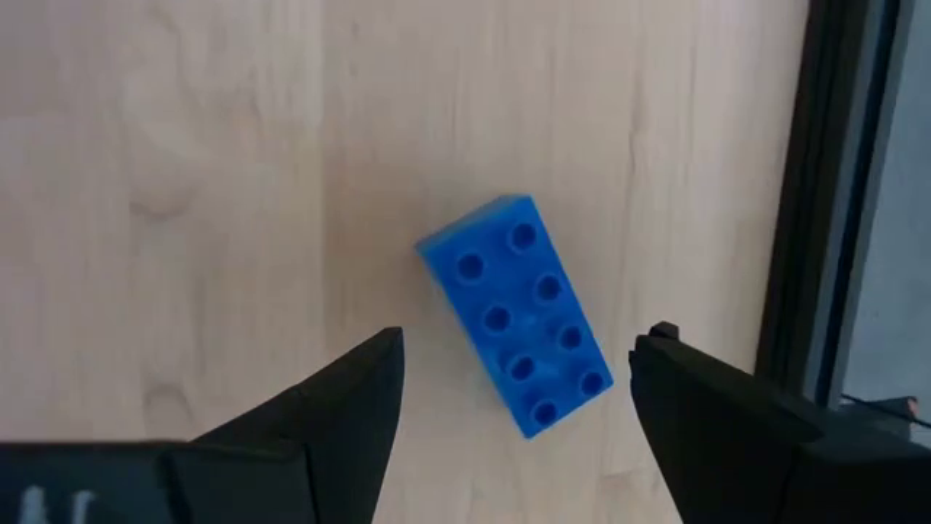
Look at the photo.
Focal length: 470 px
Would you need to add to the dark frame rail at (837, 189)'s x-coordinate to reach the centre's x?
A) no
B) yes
A)
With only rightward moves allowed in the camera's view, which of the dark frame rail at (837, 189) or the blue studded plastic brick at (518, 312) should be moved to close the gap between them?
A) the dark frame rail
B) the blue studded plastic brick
B)
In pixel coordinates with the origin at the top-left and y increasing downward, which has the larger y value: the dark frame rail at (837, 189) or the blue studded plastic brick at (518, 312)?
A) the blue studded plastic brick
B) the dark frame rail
A)
